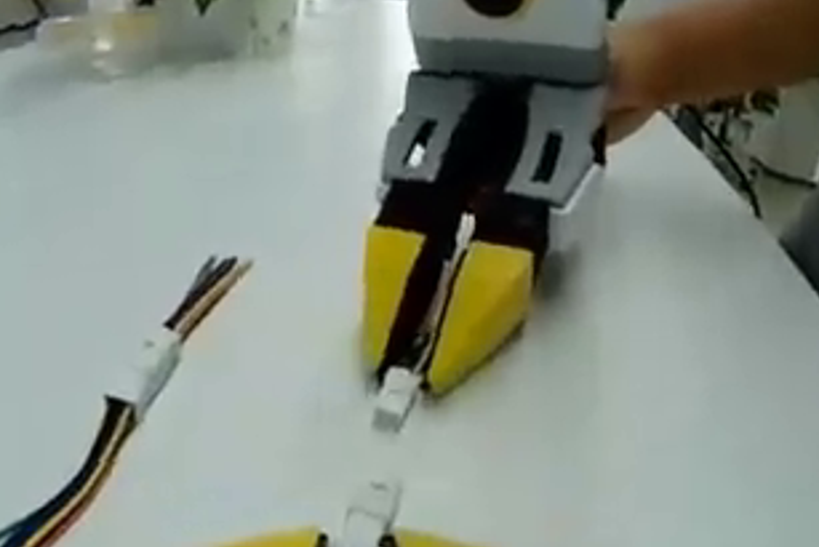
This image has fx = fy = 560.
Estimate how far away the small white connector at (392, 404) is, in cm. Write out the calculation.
Actual size ≈ 2.0 cm
Edge pixels: (382, 431), (407, 369)
Apparent size = √((407 − 382)² + (431 − 369)²) = 67 px
Depth = focal length × actual size ÷ apparent size = 560 × 2.0 ÷ 67 = 16.7 cm
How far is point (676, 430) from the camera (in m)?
0.156
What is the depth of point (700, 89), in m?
0.265
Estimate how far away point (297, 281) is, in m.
0.225
